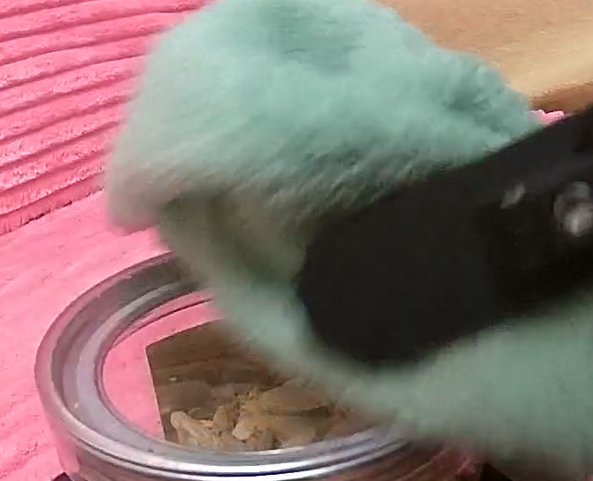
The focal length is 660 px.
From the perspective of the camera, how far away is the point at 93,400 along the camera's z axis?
10.2 centimetres

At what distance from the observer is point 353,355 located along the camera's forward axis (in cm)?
8.9

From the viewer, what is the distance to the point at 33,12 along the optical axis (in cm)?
46.8

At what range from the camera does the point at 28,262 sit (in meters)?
0.407

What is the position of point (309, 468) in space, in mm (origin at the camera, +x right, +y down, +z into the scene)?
(2, 30, 87)

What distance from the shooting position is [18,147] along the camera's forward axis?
1.505 feet

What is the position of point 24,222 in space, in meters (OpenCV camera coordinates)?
(-0.200, -0.018, 0.470)

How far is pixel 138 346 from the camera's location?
0.120m

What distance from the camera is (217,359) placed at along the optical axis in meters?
0.119

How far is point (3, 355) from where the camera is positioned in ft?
0.978

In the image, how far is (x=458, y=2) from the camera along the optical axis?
696 mm

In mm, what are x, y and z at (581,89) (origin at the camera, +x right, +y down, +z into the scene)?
(292, -164, 645)
